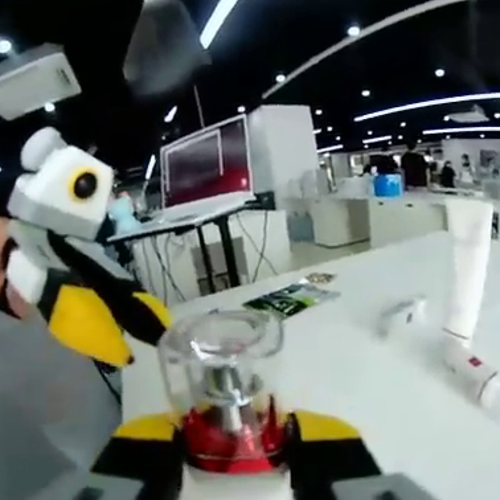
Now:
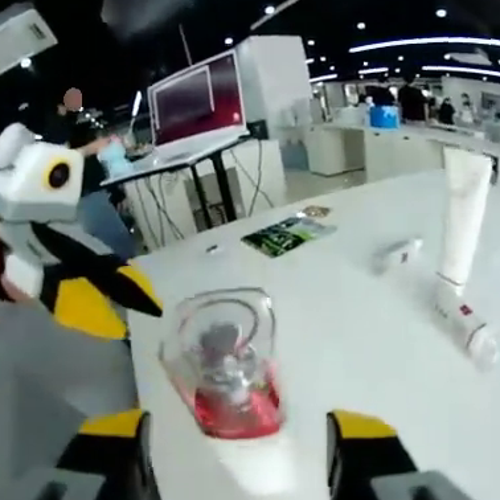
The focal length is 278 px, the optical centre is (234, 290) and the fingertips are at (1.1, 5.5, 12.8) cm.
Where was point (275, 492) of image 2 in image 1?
out of view
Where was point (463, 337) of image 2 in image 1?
[474, 390]
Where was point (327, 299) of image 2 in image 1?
[328, 362]
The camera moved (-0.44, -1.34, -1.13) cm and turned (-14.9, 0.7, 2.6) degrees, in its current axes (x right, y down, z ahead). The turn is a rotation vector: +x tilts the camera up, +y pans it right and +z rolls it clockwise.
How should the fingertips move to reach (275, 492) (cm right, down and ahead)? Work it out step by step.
In image 1: out of view, so can't triangulate
Depth ≈ 17.0 cm
Right of the camera ≈ 3.1 cm
Down from the camera ≈ 15.5 cm
Offset = (right, down, depth) − fingertips = (3.1, 15.5, 17.0) − (1.1, 5.5, 12.8) = (2.0, 10.0, 4.2) cm
Between the fingers? no
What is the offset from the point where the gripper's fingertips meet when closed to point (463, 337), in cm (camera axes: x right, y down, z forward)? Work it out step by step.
In image 1: (474, 390)
Lens distortion: too large to triangulate
Depth ≈ 22.1 cm
Right of the camera ≈ 24.7 cm
Down from the camera ≈ 5.1 cm
Offset = (right, down, depth) − fingertips = (24.7, 5.1, 22.1) − (1.1, 5.5, 12.8) = (23.6, -0.4, 9.3) cm
Between the fingers? no
